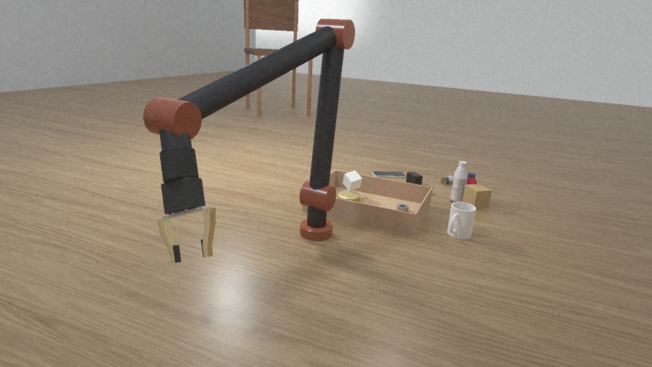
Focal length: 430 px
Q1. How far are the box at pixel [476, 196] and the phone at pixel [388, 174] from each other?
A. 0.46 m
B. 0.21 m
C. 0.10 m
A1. A. 0.46 m

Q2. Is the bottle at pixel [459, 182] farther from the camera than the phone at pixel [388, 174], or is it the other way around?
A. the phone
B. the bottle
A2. A. the phone

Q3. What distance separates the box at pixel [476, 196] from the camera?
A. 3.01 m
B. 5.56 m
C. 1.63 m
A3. C. 1.63 m

